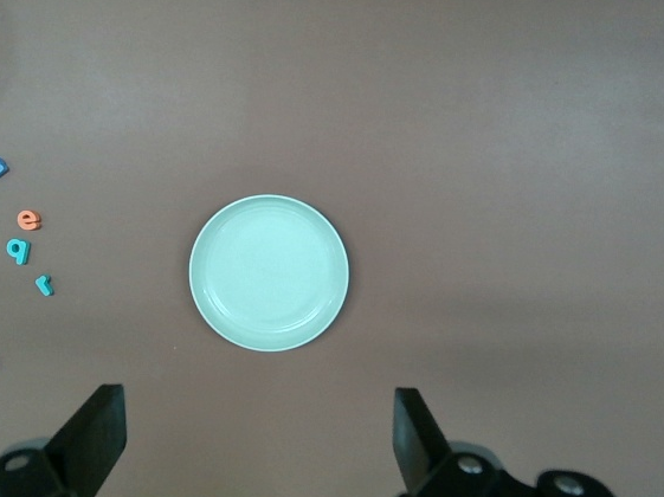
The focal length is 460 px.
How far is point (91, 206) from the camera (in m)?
0.593
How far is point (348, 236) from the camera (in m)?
0.585
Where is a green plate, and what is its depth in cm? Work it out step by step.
Location: (269, 268)
Endpoints: (189, 273), (348, 273)
Apparent size = 348 − 189 = 159 px
Real size ≈ 19.8 cm
Depth = focal length × real size ÷ apparent size = 460 × 19.8 ÷ 159 = 57.3 cm
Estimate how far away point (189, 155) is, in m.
0.581
